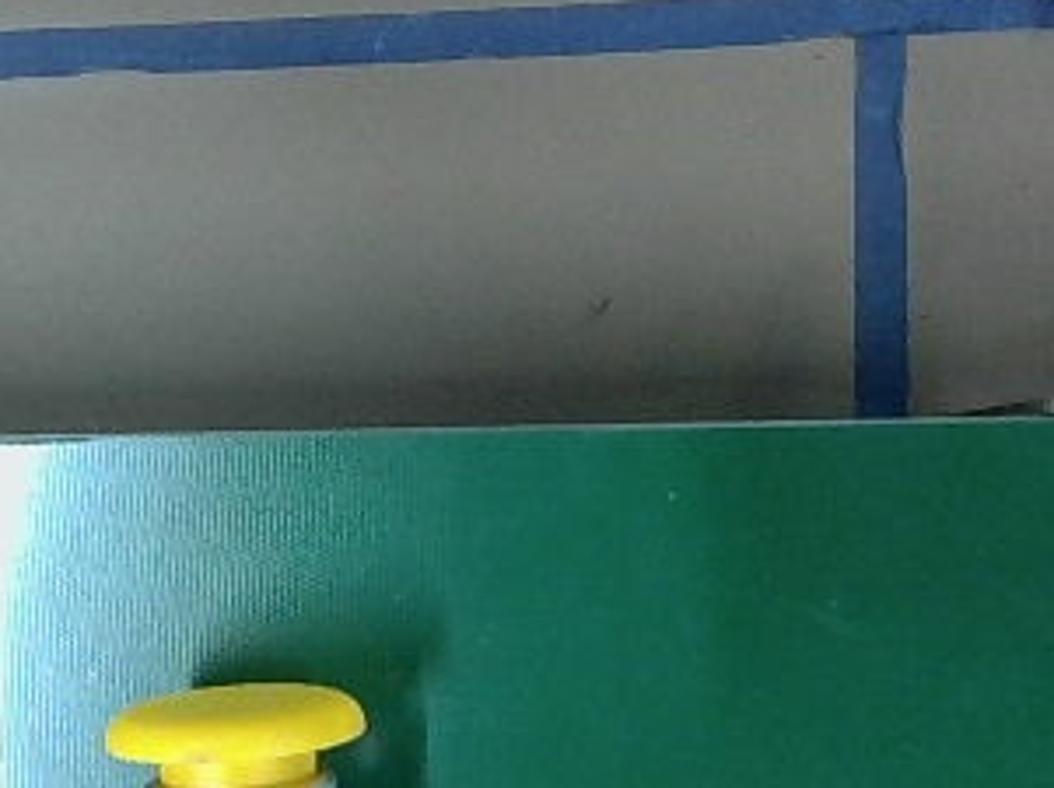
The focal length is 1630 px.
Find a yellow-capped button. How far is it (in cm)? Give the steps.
Pixel: (253, 737)
Opposite edges: (110, 747), (362, 732)
Span in the image = sqrt((362 - 110)^2 + (747 - 732)^2) = 252 px
Real span ≈ 3.7 cm
Depth = focal length * real span / span in the image = 1630 * 3.7 / 252 = 23.9 cm
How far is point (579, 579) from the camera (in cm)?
25.4
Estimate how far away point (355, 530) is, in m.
0.26
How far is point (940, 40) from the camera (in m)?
0.32
